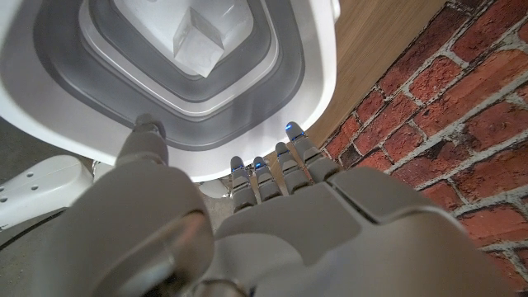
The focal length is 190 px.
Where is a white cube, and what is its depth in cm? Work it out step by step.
Position in the image: (200, 37)
Edge pixels: (181, 64), (211, 24)
Apparent size = √((211 - 181)² + (64 - 24)²) = 50 px
Real size ≈ 7.1 cm
Distance from the camera = focal length × real size / apparent size = 190 × 7.1 / 50 = 27.0 cm
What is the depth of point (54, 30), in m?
0.145
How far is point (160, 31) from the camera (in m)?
0.275
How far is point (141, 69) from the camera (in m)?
0.241
